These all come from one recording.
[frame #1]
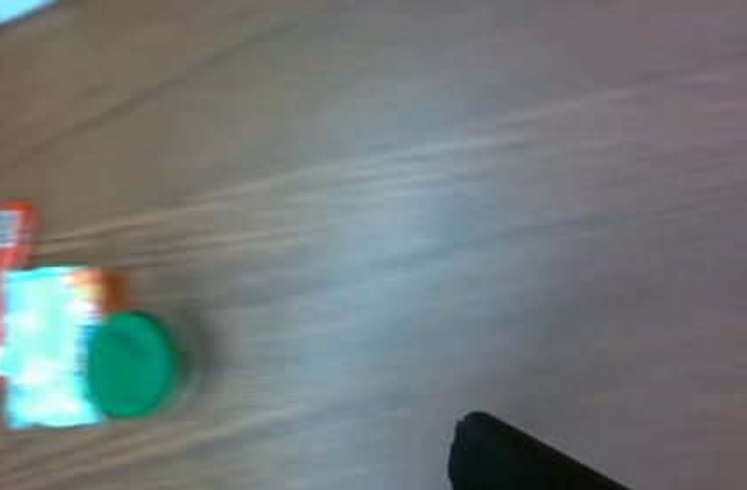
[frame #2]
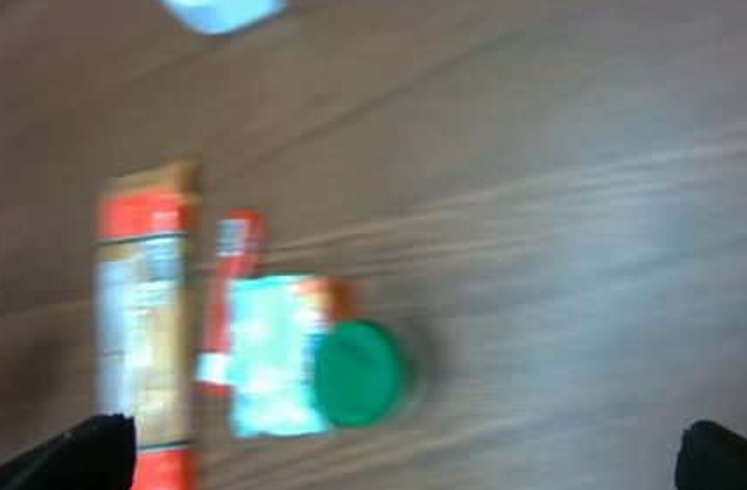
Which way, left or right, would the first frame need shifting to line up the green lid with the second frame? Right
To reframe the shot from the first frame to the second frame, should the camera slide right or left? Left
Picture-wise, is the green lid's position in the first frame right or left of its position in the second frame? Left
